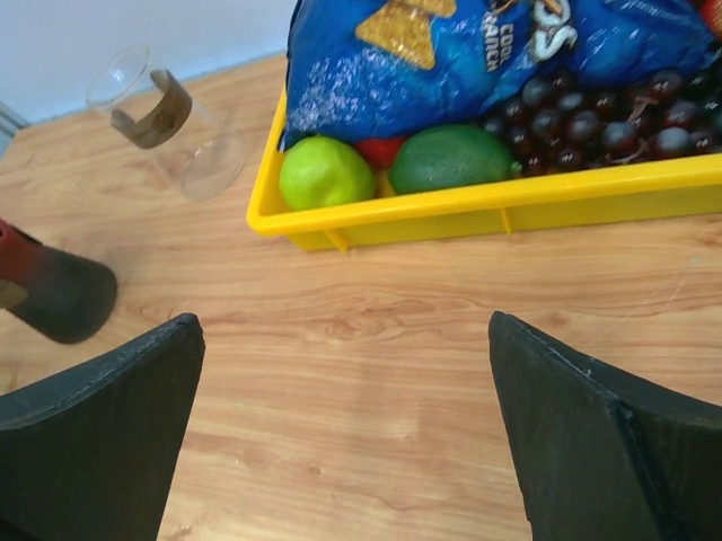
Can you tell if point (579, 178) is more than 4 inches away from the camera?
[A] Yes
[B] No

A

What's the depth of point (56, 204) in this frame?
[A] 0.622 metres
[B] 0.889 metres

A

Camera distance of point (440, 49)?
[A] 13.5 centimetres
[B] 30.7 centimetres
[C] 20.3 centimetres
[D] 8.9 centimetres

B

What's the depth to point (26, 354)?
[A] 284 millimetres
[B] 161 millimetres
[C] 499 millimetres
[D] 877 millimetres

C

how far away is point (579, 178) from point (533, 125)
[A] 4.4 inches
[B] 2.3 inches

B

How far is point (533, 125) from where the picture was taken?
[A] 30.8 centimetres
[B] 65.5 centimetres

A

